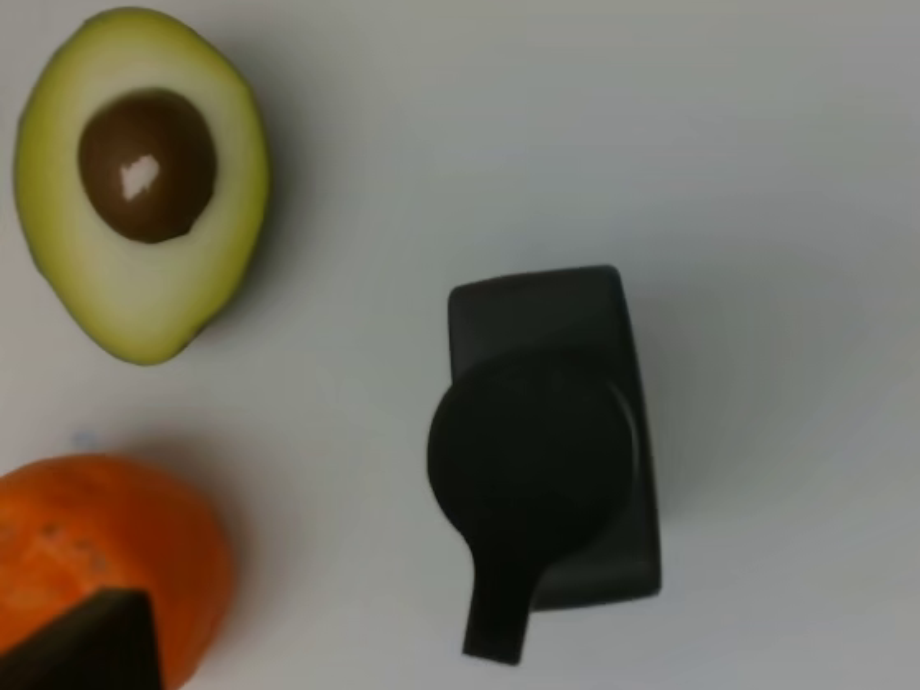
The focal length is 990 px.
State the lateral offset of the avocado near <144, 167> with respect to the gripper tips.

left: 0.100 metres

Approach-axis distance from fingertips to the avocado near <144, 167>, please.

0.155 metres

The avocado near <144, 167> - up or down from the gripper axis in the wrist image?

up

